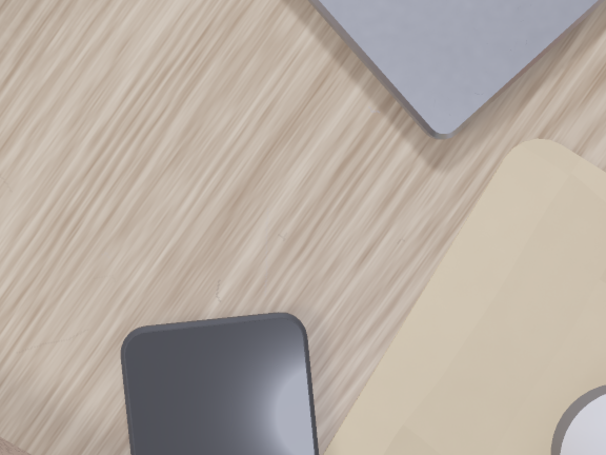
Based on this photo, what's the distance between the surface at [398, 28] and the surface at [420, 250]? 0.088 m
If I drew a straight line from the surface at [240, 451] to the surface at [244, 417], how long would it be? 0.013 m
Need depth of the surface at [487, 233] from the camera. 0.548 m
